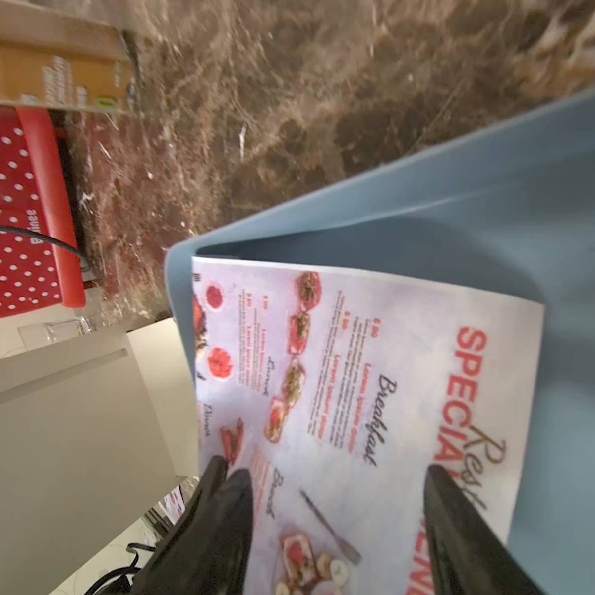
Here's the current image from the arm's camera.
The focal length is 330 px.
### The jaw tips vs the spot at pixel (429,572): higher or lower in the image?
higher

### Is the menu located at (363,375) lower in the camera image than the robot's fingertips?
no

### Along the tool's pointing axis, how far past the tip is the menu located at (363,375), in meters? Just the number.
0.036

